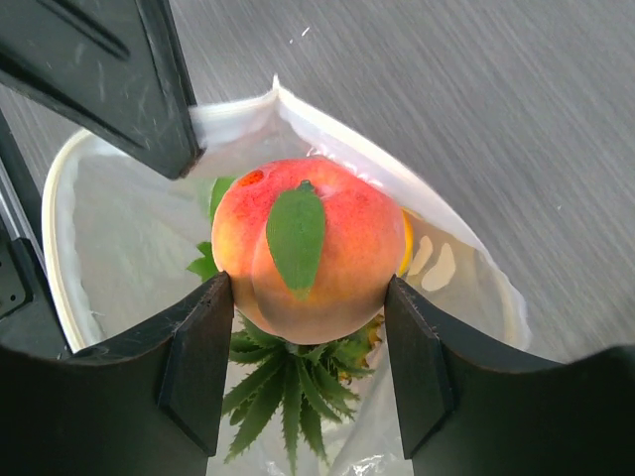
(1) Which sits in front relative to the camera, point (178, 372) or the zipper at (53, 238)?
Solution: Should be point (178, 372).
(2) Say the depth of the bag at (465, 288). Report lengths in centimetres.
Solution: Estimated at 33.7 cm.
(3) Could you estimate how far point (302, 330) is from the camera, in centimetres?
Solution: Roughly 13.2 cm from the viewpoint.
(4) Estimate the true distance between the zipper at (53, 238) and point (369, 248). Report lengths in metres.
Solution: Just about 0.103 m.
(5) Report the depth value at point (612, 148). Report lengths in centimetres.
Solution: Approximately 33.6 cm.
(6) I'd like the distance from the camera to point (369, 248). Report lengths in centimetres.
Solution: Close to 12.8 cm.
